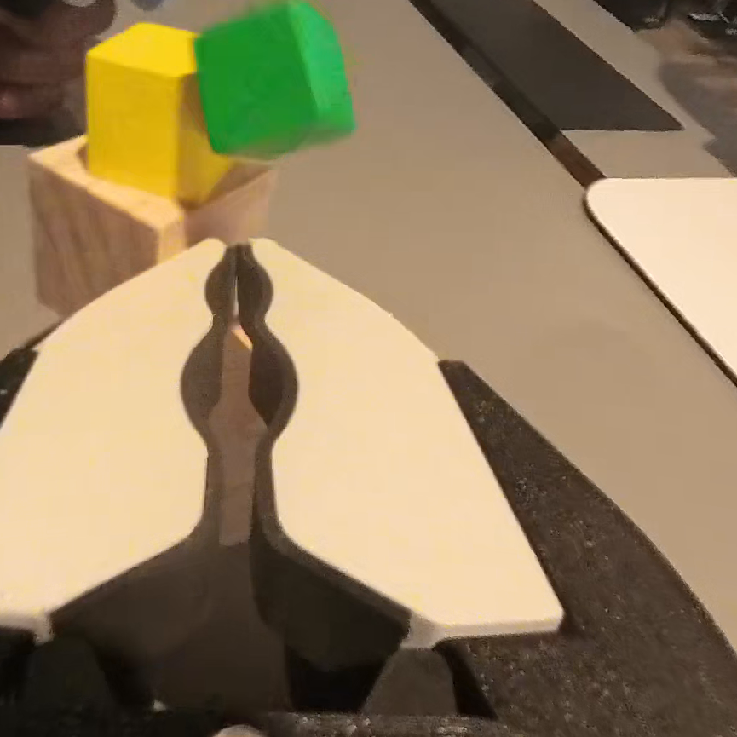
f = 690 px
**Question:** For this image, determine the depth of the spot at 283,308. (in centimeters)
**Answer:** Approximately 10.2 centimeters.

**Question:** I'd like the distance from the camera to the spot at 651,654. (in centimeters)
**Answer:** Approximately 6.9 centimeters.

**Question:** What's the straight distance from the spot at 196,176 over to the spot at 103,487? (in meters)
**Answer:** Approximately 0.075 meters.

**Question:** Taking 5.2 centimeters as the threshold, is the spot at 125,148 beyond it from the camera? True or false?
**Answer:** True.

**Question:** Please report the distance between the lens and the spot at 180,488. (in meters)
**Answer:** Approximately 0.073 meters.

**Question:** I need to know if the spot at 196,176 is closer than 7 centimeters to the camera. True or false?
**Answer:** False.

